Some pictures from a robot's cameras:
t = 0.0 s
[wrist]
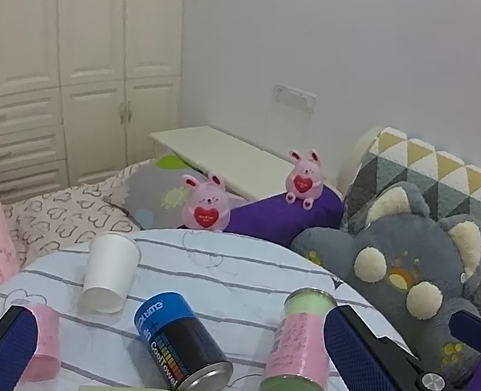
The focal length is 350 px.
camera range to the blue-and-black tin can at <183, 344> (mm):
300
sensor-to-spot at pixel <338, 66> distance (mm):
1258
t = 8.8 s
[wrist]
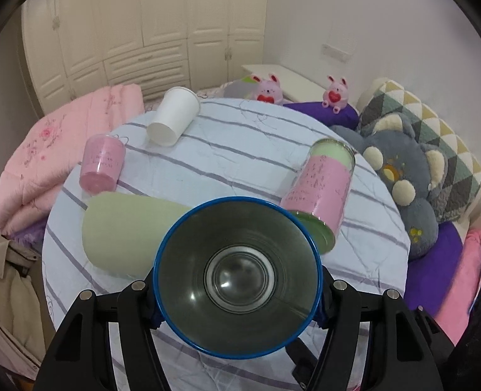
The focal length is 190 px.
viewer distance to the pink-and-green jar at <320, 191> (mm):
161
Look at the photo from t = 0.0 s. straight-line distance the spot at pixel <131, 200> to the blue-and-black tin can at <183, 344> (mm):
1130
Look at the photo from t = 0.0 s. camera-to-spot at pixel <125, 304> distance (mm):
403
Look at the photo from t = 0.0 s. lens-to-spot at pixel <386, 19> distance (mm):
1044
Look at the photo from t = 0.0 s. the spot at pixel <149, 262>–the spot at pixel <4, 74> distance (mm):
1585
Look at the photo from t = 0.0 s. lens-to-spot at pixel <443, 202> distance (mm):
865
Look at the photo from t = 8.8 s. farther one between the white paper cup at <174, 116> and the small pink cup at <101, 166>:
white paper cup
